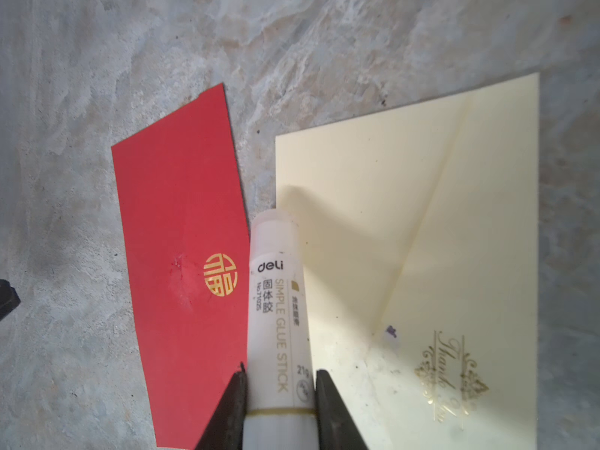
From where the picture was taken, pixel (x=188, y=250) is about 165 mm away.
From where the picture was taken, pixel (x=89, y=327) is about 206 mm away.
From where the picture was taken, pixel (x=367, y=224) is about 129 mm away.
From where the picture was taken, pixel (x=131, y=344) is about 187 mm away.
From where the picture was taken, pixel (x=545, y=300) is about 107 mm away.
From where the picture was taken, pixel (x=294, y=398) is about 75 mm away.
